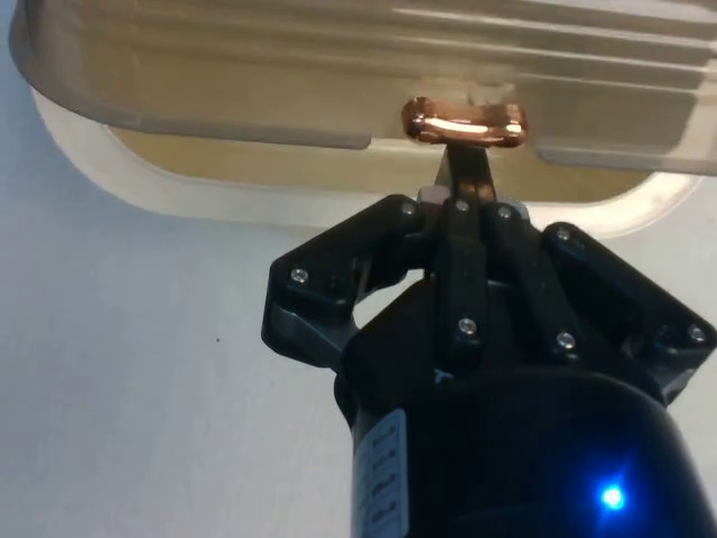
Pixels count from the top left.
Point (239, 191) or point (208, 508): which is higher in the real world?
point (239, 191)
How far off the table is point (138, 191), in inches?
5.6
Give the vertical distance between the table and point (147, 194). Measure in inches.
5.6
